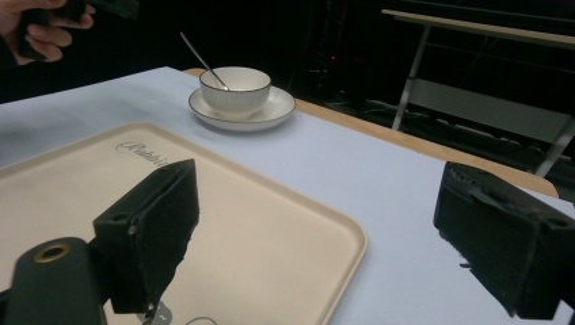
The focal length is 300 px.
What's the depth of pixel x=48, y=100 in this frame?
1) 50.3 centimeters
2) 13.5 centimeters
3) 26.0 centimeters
1
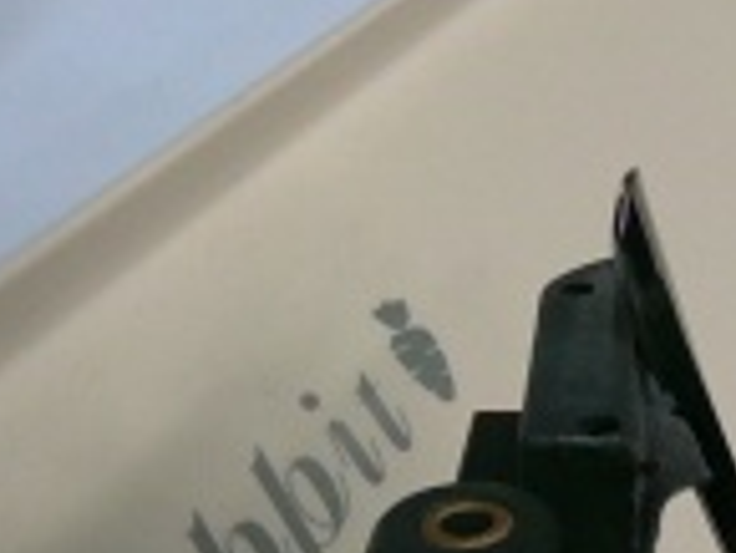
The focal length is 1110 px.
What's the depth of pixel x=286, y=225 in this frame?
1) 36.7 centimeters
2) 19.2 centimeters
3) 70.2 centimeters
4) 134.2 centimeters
2
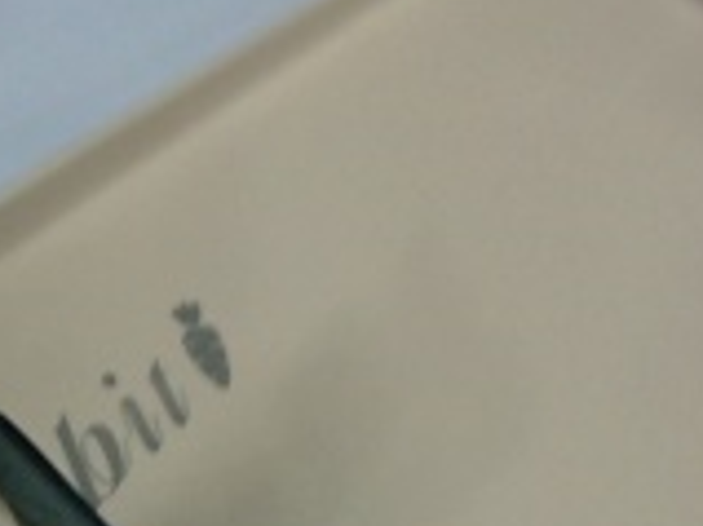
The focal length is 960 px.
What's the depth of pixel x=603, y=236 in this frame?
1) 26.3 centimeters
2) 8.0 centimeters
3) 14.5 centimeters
1
